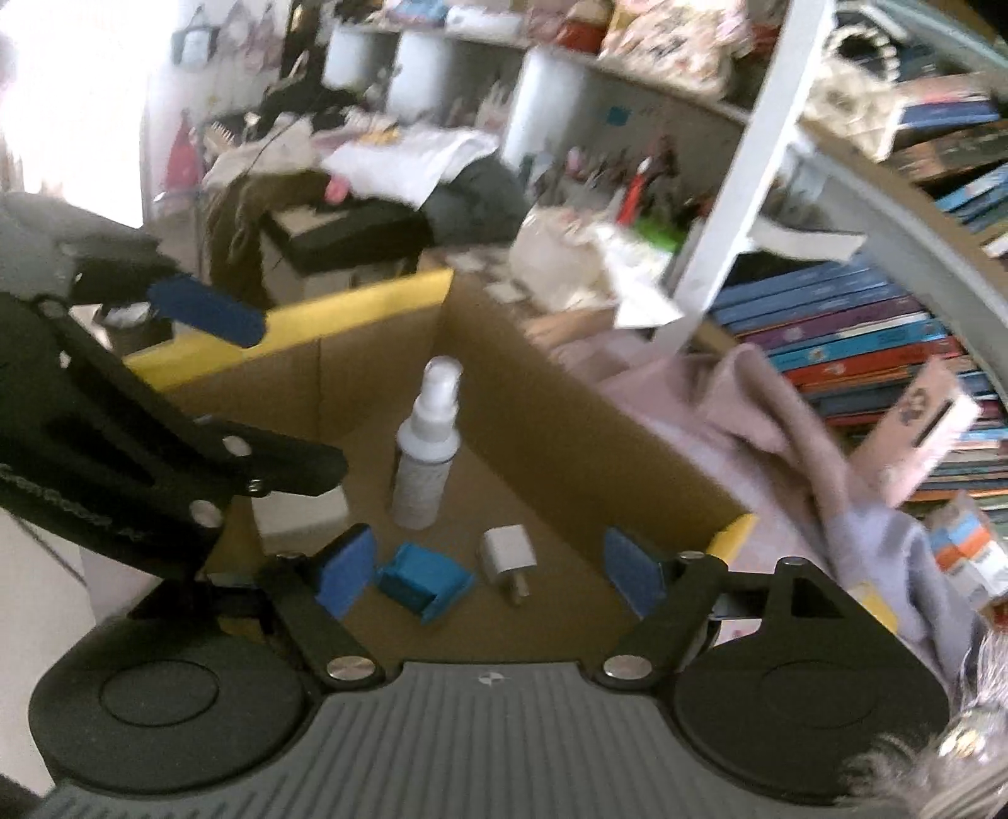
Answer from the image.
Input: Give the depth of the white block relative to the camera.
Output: approximately 9.2 inches
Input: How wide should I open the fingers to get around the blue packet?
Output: approximately 1.7 inches
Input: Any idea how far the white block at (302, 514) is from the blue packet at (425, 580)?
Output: approximately 2.9 inches
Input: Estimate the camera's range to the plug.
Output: approximately 10.3 inches
